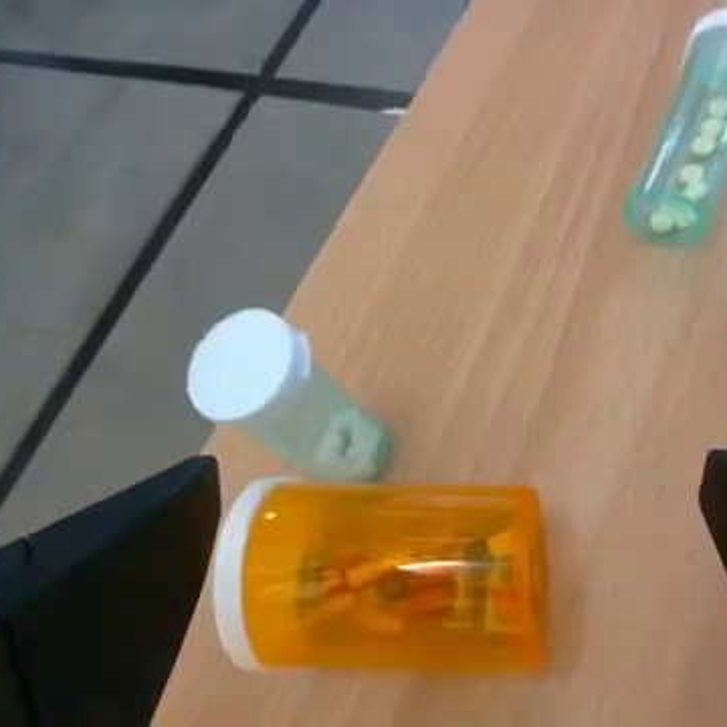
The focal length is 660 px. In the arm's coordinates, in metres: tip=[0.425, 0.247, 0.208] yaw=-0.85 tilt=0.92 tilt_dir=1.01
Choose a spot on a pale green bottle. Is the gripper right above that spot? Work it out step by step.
Pale green bottle: at (277, 394)
Going straight down, the gripper lands at: (509, 540)
Gap right in the image ≈ -0.038 m
Gap up in the image ≈ 0.024 m
Image right, in the arm's axes = (cos(yaw), sin(yaw)) = (cos(-0.85), sin(-0.85)) = (0.660, -0.751)
Image up, in the arm's axes = (-sin(yaw), cos(yaw)) = (0.751, 0.660)
Move = gap right × image right + gap up × image up = -0.038 × (0.660, -0.751) + 0.024 × (0.751, 0.660) = (-0.007, 0.044) m
Goal = tip + move = (0.425, 0.247) + (-0.007, 0.044) = (0.418, 0.291) m
Length of the move = √((-0.007)² + 0.044²) = 0.045 m
Lined up (within 0.02 m)? 0.045 ≥ 0.02, so no
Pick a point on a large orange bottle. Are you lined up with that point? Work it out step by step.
Large orange bottle: at (378, 576)
Going straight down, the gripper lands at: (509, 540)
Gap right in the image ≈ -0.027 m
Gap up in the image ≈ -0.007 m
Image right, in the arm's axes = (cos(yaw), sin(yaw)) = (cos(-0.85), sin(-0.85)) = (0.660, -0.751)
Image up, in the arm's axes = (-sin(yaw), cos(yaw)) = (0.751, 0.660)
Move = gap right × image right + gap up × image up = -0.027 × (0.660, -0.751) + (-0.007) × (0.751, 0.660) = (-0.023, 0.016) m
Goal = tip + move = (0.425, 0.247) + (-0.023, 0.016) = (0.402, 0.263) m
Length of the move = √((-0.023)² + 0.016²) = 0.028 m
Lined up (within 0.02 m)? 0.028 ≥ 0.02, so no
